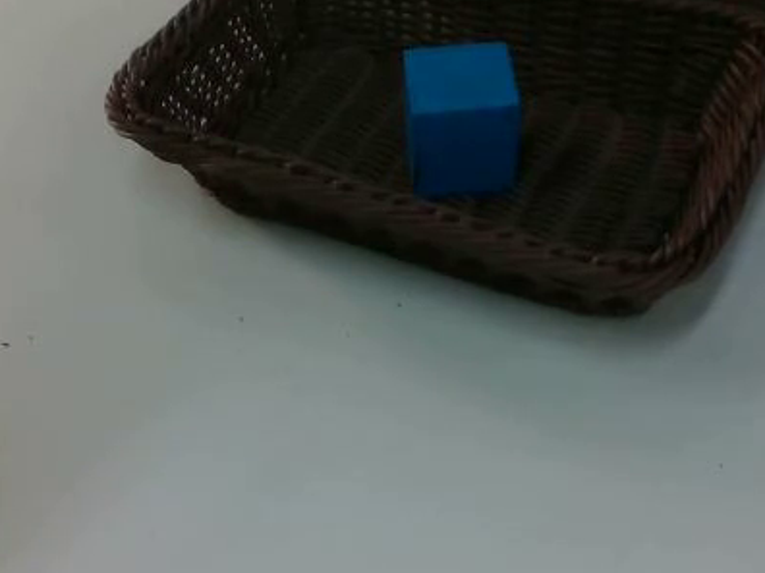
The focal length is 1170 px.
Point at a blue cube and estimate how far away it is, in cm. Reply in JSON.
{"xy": [462, 114], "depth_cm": 52.7}
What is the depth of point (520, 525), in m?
0.454
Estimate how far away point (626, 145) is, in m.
0.577
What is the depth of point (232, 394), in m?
0.510
